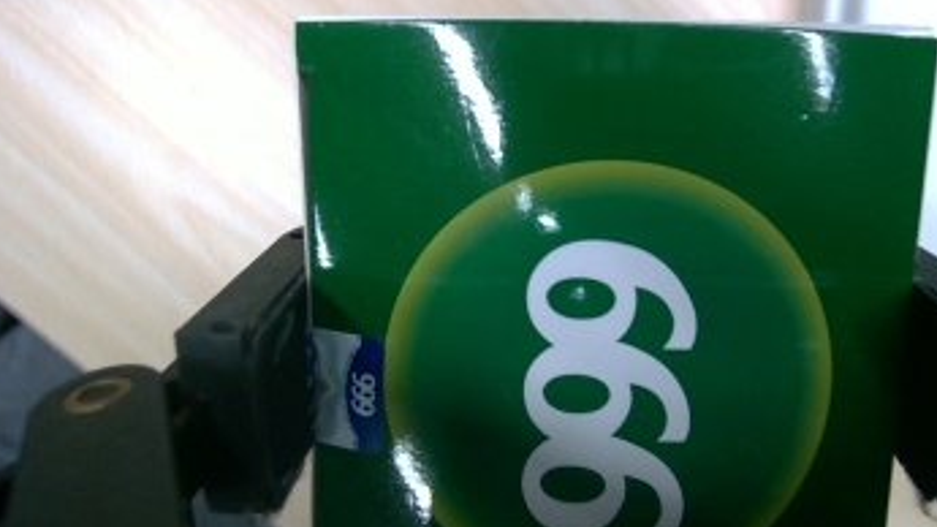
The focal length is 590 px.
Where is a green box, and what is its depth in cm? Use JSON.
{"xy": [615, 196], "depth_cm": 6.3}
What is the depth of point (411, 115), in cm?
6.3
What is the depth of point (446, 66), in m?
0.06
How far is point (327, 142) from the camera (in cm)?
6.5
